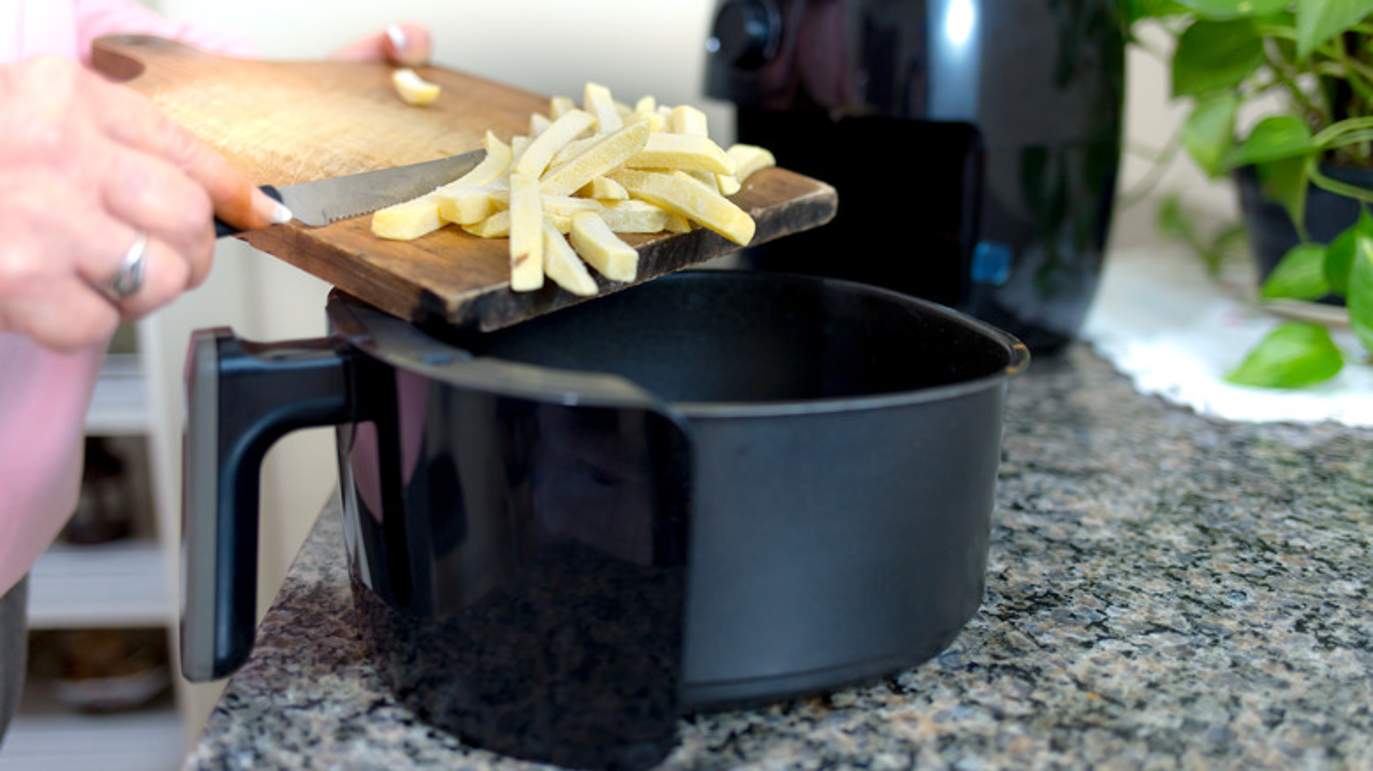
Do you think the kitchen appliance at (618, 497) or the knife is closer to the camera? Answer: the kitchen appliance
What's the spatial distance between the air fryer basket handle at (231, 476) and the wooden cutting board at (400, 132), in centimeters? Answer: 24.7 cm
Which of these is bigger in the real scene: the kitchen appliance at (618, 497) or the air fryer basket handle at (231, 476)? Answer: the kitchen appliance
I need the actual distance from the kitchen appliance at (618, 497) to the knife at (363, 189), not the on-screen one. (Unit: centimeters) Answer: 19.3 cm
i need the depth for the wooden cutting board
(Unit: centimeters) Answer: 77.8 cm
